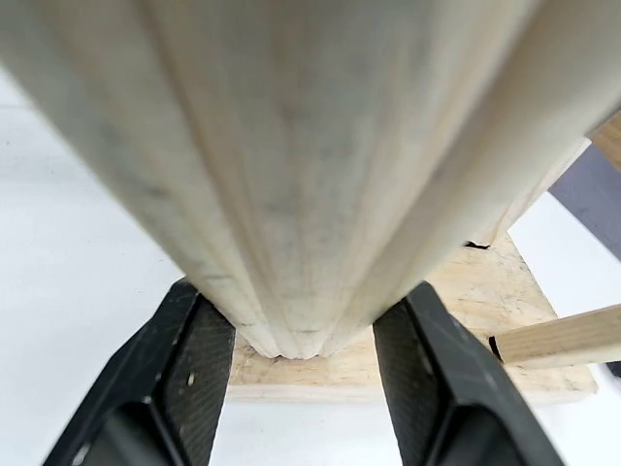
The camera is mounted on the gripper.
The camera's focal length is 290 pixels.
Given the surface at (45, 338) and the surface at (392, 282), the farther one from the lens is the surface at (45, 338).
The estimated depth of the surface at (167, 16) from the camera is 29 mm.
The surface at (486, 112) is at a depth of 34 mm.
